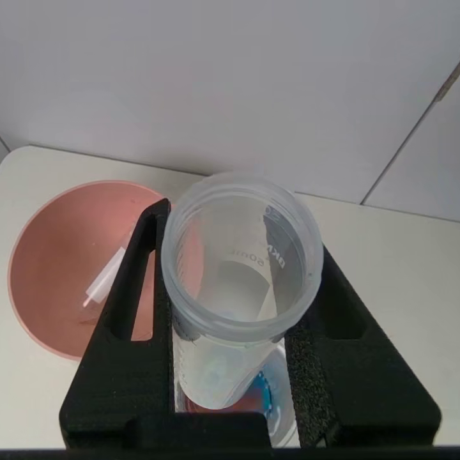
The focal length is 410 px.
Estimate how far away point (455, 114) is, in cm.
28.8
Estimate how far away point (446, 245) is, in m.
0.396
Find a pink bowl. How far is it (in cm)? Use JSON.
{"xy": [77, 230], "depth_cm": 38.2}
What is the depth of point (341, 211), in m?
0.417
